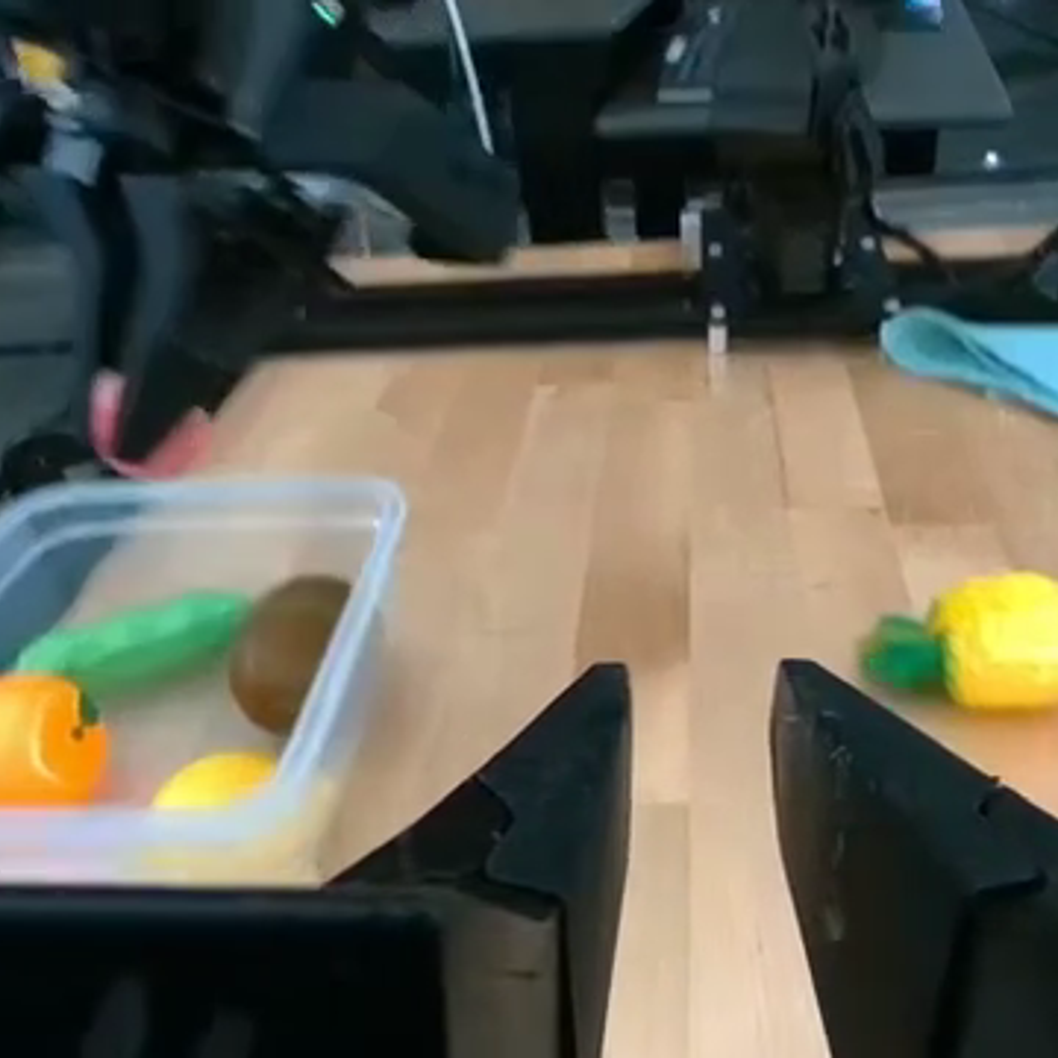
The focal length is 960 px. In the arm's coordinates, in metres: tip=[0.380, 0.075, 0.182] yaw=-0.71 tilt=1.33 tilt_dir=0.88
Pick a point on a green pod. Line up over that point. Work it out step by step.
Green pod: pixel (130, 650)
Spot straight below the gripper: below the image
Offset right in the image: about -0.213 m
Offset up in the image: about 0.199 m
Image right, in the arm's axes = (cos(yaw), sin(yaw)) = (cos(-0.71), sin(-0.71)) = (0.758, -0.652)
Image up, in the arm's axes = (-sin(yaw), cos(yaw)) = (0.652, 0.758)
Move = offset right * image right + offset up * image up = -0.213 * (0.758, -0.652) + 0.199 * (0.652, 0.758) = (-0.032, 0.290) m
Target = tip + move = (0.380, 0.075) + (-0.032, 0.290) = (0.348, 0.365) m
Distance to move = sqrt((-0.032)^2 + 0.290^2) = 0.292 m
Already lined up (within 0.02 m)? 0.292 >= 0.02, so no
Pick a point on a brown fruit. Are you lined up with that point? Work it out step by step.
Brown fruit: pixel (295, 615)
Spot straight below the gripper: below the image
Offset right in the image: about -0.138 m
Offset up in the image: about 0.188 m
Image right, in the arm's axes = (cos(yaw), sin(yaw)) = (cos(-0.71), sin(-0.71)) = (0.758, -0.652)
Image up, in the arm's axes = (-sin(yaw), cos(yaw)) = (0.652, 0.758)
Move = offset right * image right + offset up * image up = -0.138 * (0.758, -0.652) + 0.188 * (0.652, 0.758) = (0.018, 0.232) m
Target = tip + move = (0.380, 0.075) + (0.018, 0.232) = (0.398, 0.307) m
Distance to move = sqrt(0.018^2 + 0.232^2) = 0.233 m
Lined up (within 0.02 m)? 0.233 >= 0.02, so no
